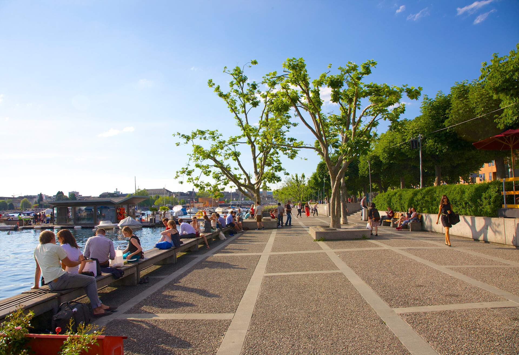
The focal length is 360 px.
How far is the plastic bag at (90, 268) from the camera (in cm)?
640.6
